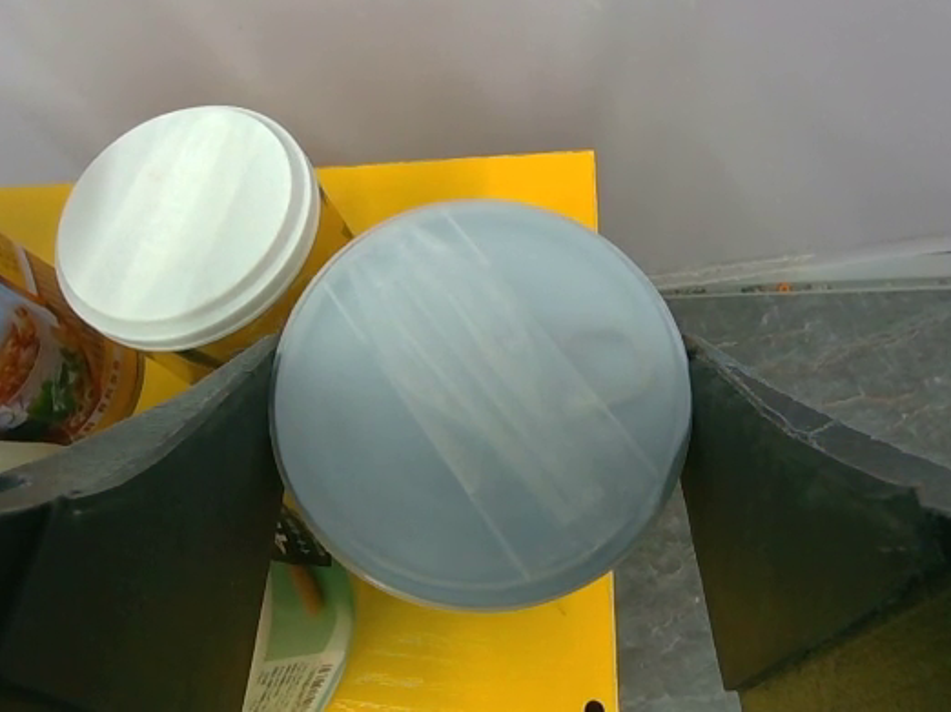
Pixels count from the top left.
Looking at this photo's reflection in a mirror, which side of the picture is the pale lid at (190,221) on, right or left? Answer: Right.
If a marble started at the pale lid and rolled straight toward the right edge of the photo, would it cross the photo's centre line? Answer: Yes.
